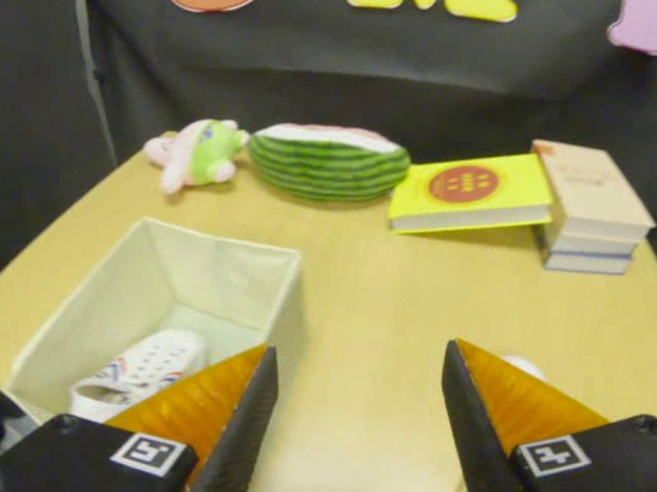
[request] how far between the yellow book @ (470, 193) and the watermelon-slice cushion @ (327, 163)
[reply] 24.3 cm
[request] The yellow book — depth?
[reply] 63.3 cm
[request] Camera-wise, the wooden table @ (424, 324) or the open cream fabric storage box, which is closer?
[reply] The open cream fabric storage box
